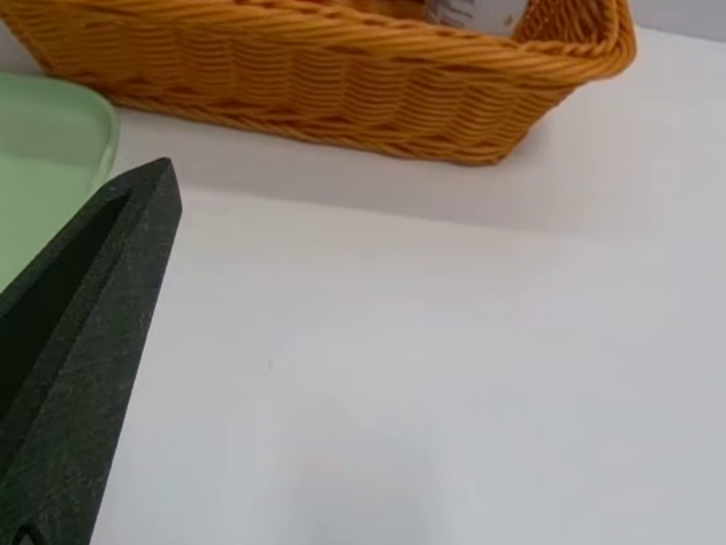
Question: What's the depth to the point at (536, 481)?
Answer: I'd estimate 30.8 cm.

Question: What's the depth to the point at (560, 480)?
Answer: I'd estimate 30.9 cm.

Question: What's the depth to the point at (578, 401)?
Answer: I'd estimate 33.4 cm.

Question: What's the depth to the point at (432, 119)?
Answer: I'd estimate 38.3 cm.

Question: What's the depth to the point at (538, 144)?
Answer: I'd estimate 43.8 cm.

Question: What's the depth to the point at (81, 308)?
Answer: I'd estimate 9.2 cm.

